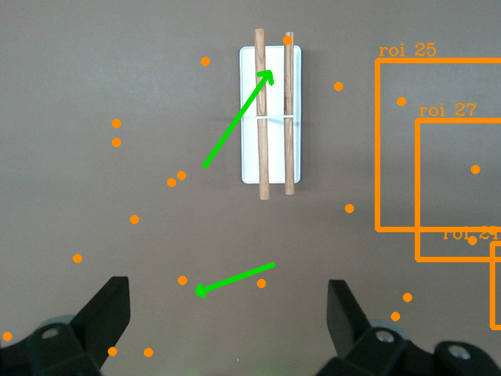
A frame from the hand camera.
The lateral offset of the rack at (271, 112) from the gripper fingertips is 43mm right.
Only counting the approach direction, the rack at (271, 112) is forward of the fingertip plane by 376mm.
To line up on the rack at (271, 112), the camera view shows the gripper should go up.
